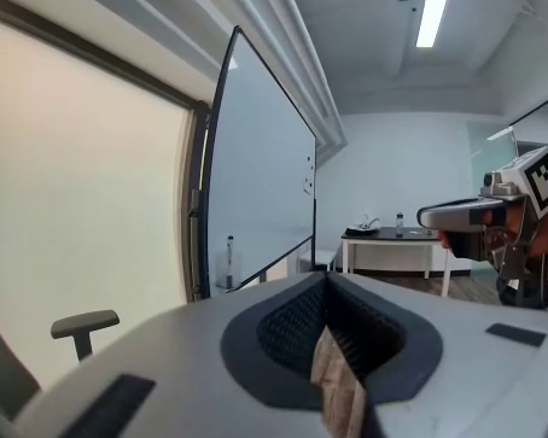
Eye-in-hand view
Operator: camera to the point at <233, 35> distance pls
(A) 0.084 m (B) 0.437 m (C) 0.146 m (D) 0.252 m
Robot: B
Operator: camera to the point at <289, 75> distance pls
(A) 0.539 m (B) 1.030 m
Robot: B
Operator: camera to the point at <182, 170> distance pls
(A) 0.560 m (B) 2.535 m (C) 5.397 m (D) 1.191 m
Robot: D
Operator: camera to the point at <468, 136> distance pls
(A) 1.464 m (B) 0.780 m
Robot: A
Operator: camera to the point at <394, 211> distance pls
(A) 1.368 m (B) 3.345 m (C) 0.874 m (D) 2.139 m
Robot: D
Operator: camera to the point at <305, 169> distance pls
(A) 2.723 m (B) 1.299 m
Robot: B
